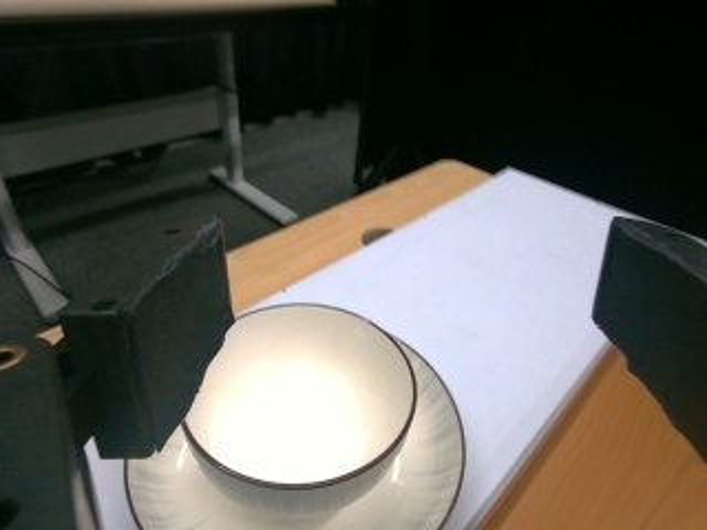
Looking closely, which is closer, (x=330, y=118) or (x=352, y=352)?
(x=352, y=352)

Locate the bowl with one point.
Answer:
[299,403]

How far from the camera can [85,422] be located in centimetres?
7.1

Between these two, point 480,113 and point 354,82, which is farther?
point 354,82

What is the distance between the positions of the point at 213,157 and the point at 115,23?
1.364m

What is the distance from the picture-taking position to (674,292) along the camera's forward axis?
0.082 metres

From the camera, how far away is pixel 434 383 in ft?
0.980

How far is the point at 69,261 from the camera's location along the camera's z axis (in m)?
1.589

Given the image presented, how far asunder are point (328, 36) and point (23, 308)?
1.949 metres

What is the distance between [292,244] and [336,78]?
2470 millimetres

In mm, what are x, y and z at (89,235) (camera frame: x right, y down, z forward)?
(-920, -104, 1721)

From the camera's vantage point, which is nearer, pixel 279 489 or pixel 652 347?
pixel 652 347

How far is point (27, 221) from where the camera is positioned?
5.814ft

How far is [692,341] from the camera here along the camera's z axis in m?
0.078

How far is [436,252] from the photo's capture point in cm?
47.5

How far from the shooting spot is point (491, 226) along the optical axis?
52.5 centimetres

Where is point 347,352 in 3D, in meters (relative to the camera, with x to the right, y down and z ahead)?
(-0.003, 0.051, 0.282)

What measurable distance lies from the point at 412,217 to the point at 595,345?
0.253 m
